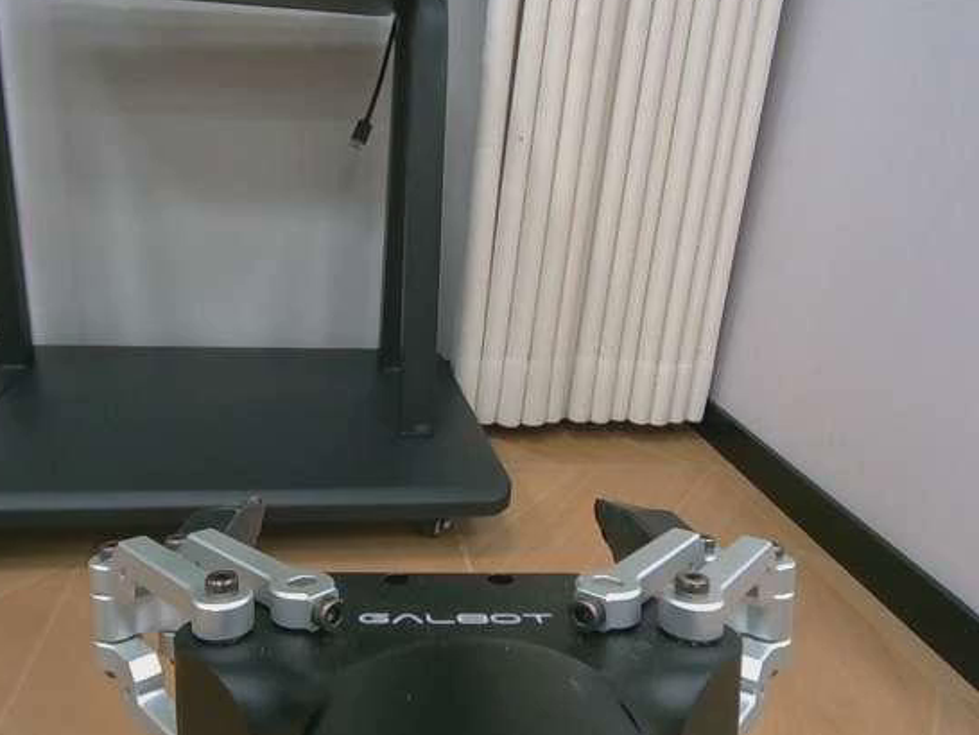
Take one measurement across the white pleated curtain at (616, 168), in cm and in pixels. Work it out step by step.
Physical size ≈ 36.9 cm
Edge pixels: (476, 156), (749, 180)
Apparent size = sqrt((749 - 476)^2 + (180 - 156)^2) = 274 px
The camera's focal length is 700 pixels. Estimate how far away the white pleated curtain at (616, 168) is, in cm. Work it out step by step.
Distance = focal length * physical size / apparent size = 700 * 36.9 / 274 = 94.3 cm
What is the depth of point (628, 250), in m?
0.951
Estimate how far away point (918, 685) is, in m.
0.632
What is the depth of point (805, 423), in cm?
87.0
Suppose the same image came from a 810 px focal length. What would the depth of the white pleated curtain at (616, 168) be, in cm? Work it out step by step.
Distance = focal length * physical size / apparent size = 810 * 36.9 / 274 = 109.1 cm
